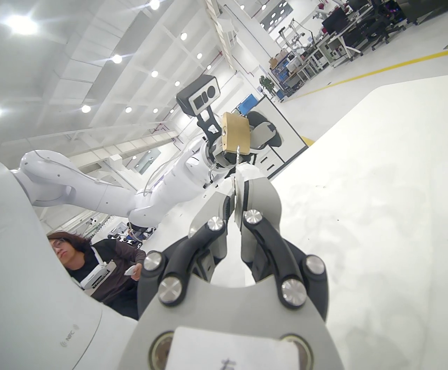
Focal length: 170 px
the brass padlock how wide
4.3 cm
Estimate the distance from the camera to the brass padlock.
25.4 cm
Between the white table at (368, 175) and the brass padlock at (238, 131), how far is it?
24.9 cm
